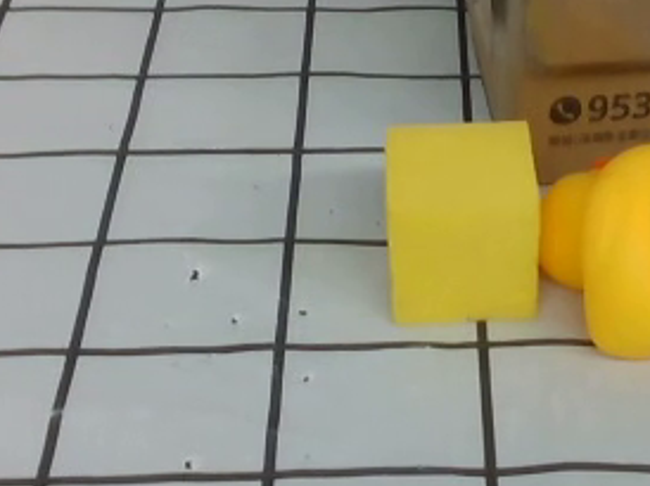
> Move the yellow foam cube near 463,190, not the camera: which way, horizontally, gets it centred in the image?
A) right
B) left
B
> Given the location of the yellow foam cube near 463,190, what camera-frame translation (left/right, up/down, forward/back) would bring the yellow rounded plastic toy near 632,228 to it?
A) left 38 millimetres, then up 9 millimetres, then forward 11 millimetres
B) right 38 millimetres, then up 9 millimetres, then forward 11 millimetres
A
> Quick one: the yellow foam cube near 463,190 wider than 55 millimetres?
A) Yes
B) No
B
